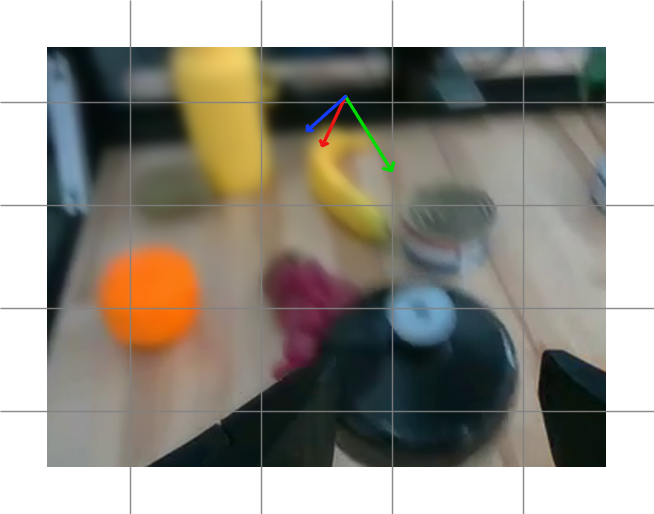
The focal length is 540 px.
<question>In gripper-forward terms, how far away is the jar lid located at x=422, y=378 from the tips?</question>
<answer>4.1 centimeters</answer>
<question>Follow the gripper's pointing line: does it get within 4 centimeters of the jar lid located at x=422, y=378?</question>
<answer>yes</answer>
